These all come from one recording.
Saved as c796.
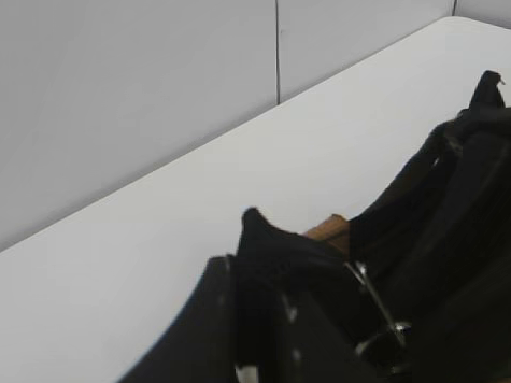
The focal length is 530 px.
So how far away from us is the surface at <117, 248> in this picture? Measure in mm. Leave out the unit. 451
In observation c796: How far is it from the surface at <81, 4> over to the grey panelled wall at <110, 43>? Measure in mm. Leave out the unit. 42
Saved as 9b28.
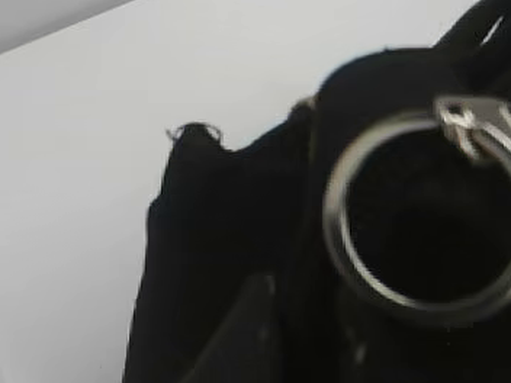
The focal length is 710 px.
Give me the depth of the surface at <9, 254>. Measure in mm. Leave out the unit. 347
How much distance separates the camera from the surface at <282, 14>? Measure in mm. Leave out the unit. 484
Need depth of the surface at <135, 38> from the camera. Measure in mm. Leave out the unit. 459
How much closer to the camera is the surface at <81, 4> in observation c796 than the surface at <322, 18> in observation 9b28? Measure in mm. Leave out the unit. 83
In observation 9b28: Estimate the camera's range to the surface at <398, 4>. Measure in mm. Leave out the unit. 497
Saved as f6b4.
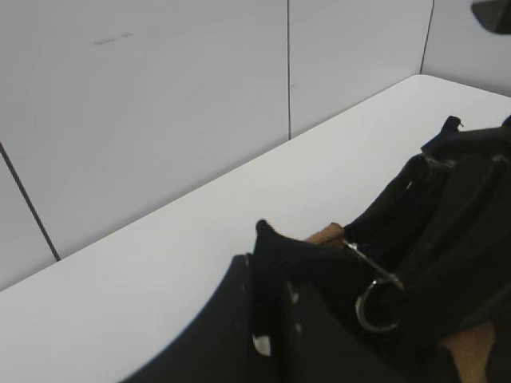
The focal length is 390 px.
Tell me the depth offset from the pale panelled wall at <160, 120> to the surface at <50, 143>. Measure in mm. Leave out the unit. -62
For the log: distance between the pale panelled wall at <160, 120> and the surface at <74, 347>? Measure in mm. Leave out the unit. 246
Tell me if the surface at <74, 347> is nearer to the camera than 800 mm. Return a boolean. true
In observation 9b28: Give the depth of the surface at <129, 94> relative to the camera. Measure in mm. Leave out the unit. 424
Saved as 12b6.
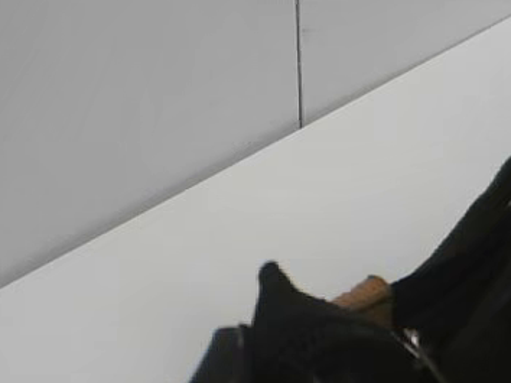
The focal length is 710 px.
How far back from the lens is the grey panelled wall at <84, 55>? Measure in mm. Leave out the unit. 450
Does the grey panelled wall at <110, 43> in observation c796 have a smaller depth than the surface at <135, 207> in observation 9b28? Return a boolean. false
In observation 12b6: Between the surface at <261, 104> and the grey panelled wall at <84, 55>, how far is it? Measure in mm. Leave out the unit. 168
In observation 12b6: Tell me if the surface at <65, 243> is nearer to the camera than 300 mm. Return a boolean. false
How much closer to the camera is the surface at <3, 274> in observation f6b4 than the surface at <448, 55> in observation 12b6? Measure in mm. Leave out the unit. 267
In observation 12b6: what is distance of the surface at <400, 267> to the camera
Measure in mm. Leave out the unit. 466
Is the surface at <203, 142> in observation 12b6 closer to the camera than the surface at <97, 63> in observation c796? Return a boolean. false
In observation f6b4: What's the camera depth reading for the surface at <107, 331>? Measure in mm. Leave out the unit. 369
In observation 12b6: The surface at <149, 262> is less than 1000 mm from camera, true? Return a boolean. true
